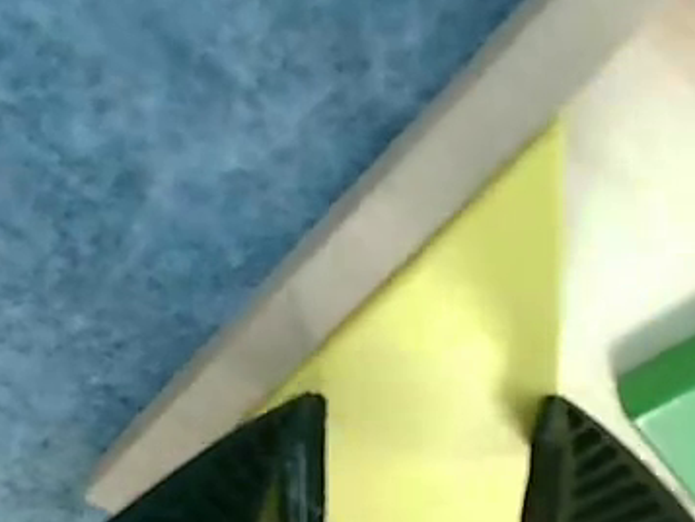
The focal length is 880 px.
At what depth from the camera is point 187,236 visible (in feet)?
0.392

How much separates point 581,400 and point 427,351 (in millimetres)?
25

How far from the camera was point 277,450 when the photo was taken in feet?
0.356

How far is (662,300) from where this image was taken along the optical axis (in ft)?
0.391

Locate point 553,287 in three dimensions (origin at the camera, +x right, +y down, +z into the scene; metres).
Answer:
(0.028, 0.004, 0.118)

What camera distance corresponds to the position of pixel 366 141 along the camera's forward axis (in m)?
0.111

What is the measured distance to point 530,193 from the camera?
10.9cm

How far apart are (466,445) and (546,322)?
0.024 meters

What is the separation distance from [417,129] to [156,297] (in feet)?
0.149

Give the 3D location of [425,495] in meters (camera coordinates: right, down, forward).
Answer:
(0.012, 0.037, 0.138)

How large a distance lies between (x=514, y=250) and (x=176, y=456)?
0.058 metres

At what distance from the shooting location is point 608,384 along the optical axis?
127mm

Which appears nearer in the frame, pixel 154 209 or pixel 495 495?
pixel 154 209

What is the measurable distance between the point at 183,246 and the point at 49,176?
0.019m

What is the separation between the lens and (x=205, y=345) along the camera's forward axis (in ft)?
0.422

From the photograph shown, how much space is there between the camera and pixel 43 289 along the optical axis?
12.5 cm

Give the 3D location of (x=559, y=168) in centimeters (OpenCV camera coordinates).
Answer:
(2.6, -1.2, 10.8)

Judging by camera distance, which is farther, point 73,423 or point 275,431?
point 73,423

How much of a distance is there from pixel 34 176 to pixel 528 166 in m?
0.063

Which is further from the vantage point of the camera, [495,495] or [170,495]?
[495,495]

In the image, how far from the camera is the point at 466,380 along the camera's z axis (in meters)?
0.126
